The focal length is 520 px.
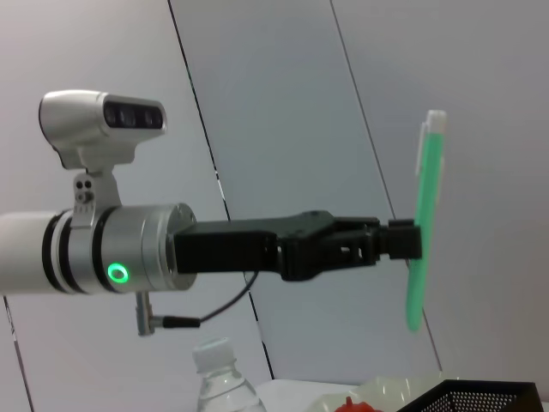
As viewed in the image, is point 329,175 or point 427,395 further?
point 329,175

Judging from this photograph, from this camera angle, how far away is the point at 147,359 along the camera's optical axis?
0.893 meters

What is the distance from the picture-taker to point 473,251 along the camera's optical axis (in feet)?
1.981

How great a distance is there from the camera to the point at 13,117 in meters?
0.859

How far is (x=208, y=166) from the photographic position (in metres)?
1.020

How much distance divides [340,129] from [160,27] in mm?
495

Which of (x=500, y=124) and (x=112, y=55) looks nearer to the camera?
(x=500, y=124)

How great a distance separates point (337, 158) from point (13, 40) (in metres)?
0.586

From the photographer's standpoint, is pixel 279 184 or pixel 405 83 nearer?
pixel 405 83

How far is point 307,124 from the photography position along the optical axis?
31.11 inches

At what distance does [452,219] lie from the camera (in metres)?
0.617

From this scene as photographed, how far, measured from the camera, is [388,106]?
0.663 m

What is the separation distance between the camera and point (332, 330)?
0.832 m

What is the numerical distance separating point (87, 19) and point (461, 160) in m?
0.723

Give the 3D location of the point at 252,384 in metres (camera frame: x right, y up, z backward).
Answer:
(-0.052, -0.330, -0.975)

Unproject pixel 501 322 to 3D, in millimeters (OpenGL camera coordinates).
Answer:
(250, -130, -592)

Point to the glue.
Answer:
(421,215)

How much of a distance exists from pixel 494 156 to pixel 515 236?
0.088 metres
